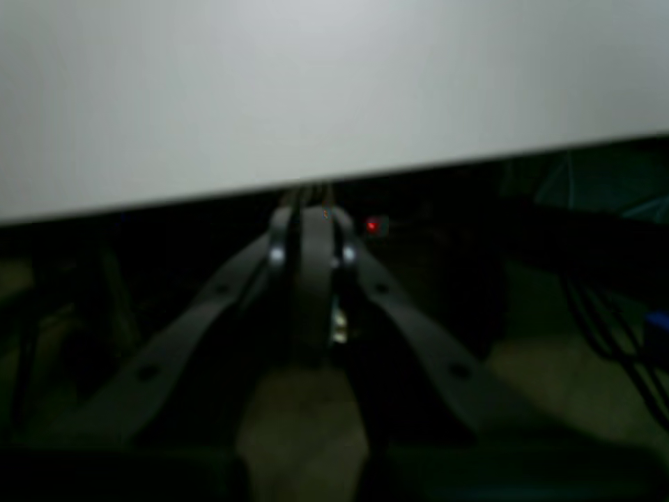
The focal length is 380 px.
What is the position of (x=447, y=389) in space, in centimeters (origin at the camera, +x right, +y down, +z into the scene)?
(1.8, 2.2, 6.1)

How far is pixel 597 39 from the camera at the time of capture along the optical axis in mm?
135

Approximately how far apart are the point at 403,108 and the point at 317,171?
0.128 feet

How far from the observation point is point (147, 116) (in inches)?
5.67

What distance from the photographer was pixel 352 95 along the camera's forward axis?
0.464 feet

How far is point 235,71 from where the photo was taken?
140 mm

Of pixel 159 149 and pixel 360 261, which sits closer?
pixel 360 261

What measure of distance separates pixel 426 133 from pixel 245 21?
0.256ft

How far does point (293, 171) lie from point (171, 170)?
0.162 ft

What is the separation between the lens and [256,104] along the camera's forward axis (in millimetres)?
143

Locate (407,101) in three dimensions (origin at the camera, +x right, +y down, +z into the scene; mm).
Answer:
(26, -55, 142)

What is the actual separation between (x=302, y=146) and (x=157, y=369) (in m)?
0.10

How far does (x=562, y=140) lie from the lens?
14.3 centimetres

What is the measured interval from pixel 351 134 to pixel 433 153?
31mm

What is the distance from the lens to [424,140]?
144mm

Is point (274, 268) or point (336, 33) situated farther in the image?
point (336, 33)

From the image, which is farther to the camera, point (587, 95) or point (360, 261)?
point (587, 95)

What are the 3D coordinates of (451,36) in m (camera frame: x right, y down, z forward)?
(0.041, -0.075, 0.136)

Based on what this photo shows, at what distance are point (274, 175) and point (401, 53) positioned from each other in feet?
0.21

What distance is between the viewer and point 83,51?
0.14 metres

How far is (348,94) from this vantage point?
0.14m
